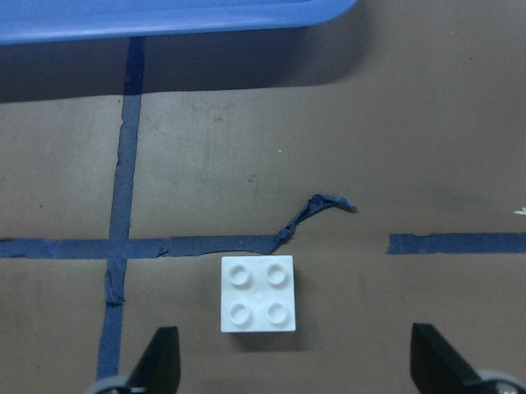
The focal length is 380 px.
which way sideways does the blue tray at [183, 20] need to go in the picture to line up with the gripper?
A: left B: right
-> B
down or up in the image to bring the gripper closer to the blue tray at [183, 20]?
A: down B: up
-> B
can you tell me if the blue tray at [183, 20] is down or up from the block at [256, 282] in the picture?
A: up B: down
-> A
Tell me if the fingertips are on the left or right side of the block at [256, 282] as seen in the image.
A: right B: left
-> A
